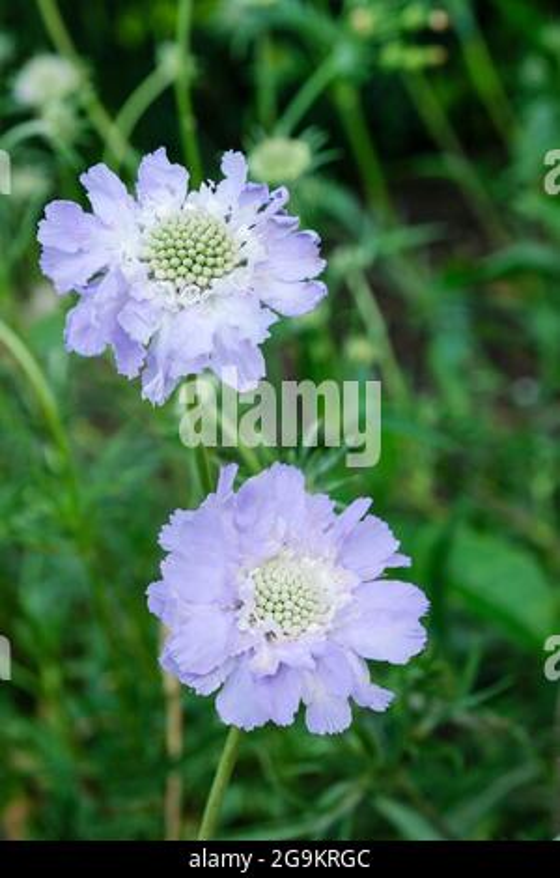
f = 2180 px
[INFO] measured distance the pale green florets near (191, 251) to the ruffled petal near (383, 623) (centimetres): 9
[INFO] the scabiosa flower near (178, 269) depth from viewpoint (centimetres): 46
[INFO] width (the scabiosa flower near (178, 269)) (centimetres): 6
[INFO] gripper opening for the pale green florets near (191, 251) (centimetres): 2
